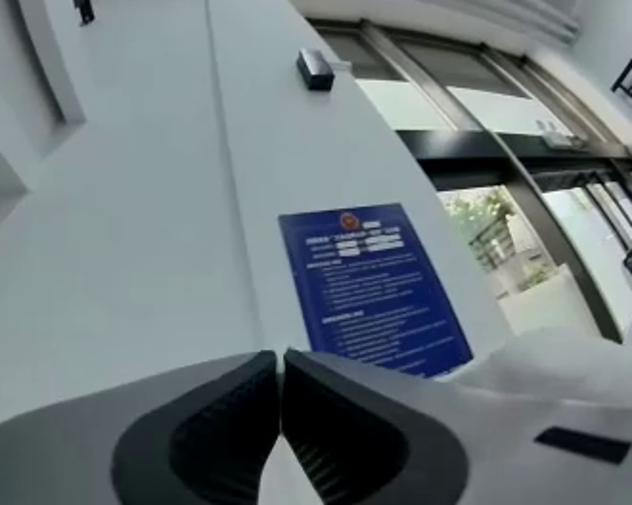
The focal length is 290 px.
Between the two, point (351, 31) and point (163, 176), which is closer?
point (163, 176)

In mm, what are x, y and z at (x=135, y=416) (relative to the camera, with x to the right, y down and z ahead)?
(-45, 44, 63)

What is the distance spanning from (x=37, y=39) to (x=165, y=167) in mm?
493

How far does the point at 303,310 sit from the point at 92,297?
0.38 metres

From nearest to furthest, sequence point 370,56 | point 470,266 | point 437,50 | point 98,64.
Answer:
point 470,266
point 98,64
point 370,56
point 437,50

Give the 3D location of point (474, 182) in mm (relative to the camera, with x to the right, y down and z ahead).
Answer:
(800, -331, 1360)

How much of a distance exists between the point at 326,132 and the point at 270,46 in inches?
23.75

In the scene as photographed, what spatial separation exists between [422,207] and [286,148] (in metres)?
0.37

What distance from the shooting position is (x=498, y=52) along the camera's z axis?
310.1cm

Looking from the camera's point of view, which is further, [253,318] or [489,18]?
[489,18]

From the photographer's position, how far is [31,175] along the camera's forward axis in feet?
1.62

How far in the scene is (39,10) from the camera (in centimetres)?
34.2

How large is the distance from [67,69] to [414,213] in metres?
0.97

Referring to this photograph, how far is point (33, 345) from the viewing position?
362mm

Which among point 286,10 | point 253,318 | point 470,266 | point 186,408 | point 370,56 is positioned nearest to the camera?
point 186,408

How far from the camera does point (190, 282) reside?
0.49m

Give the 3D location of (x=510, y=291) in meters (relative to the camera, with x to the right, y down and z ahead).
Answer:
(0.807, 0.177, 1.123)

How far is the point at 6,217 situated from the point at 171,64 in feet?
2.52

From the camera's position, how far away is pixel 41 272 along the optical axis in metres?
0.42

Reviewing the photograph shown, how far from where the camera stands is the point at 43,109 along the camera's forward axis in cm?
52.5

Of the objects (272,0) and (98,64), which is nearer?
(98,64)

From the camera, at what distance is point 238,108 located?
745mm

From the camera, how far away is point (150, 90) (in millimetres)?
739
